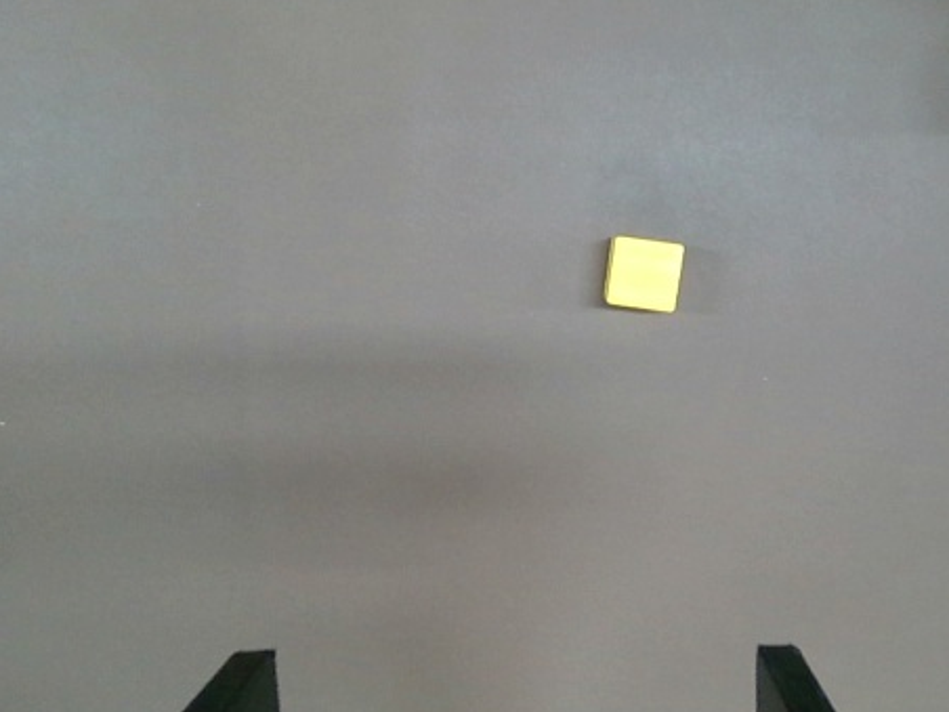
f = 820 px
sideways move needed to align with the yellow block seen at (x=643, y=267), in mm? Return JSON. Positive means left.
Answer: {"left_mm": -66}
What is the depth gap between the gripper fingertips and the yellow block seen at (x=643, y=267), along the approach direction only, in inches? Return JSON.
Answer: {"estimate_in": 17.2}
